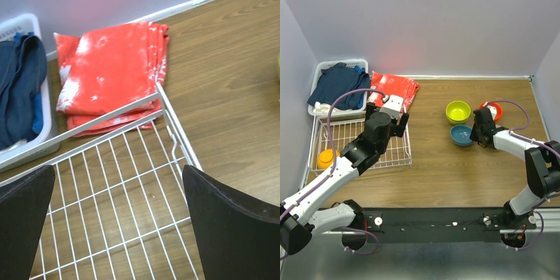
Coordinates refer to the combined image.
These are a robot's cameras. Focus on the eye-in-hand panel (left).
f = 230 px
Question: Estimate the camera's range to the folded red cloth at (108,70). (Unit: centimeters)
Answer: 47

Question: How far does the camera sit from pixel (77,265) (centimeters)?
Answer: 37

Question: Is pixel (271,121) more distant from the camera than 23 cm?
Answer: yes

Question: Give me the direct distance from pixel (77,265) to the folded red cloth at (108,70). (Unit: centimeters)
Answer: 37

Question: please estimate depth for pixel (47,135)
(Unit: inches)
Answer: 14

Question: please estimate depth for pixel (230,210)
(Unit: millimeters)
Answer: 83

